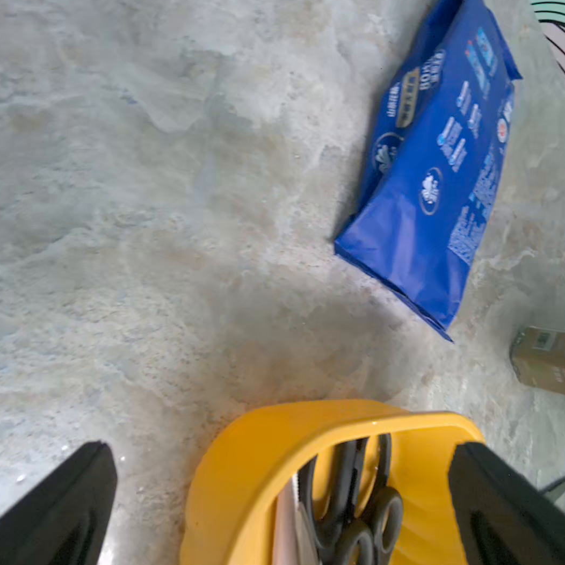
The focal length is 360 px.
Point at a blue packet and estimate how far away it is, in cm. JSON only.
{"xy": [412, 235], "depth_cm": 22.4}
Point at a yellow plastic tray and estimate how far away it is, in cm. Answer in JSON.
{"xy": [265, 446], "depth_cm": 14.0}
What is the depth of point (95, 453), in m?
0.088
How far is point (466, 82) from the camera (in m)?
0.228
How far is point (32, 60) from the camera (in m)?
0.140
